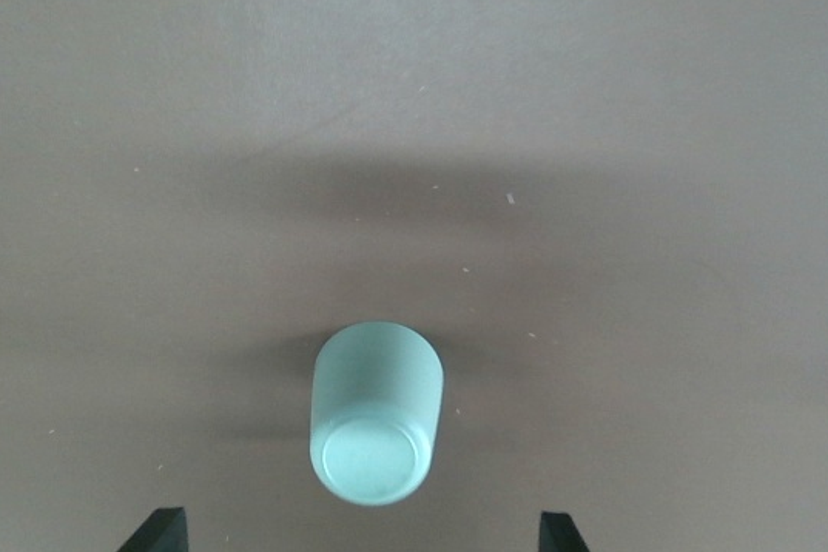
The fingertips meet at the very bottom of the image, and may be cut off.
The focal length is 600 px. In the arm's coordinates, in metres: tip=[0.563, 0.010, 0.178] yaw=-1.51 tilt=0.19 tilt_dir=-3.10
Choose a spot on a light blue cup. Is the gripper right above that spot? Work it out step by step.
Light blue cup: pixel (380, 372)
Spot straight below the gripper: (387, 316)
Offset right in the image ~ -0.003 m
Offset up in the image ~ -0.013 m
Image right, in the arm's axes = (cos(yaw), sin(yaw)) = (cos(-1.51), sin(-1.51)) = (0.061, -0.998)
Image up, in the arm's axes = (-sin(yaw), cos(yaw)) = (0.998, 0.061)
Move = offset right * image right + offset up * image up = -0.003 * (0.061, -0.998) + (-0.013) * (0.998, 0.061) = (-0.013, 0.002) m
Goal = tip + move = (0.563, 0.010) + (-0.013, 0.002) = (0.550, 0.012) m
Distance to move = sqrt((-0.013)**2 + 0.002**2) = 0.013 m
Lined up (within 0.02 m)? 0.013 < 0.02, so yes
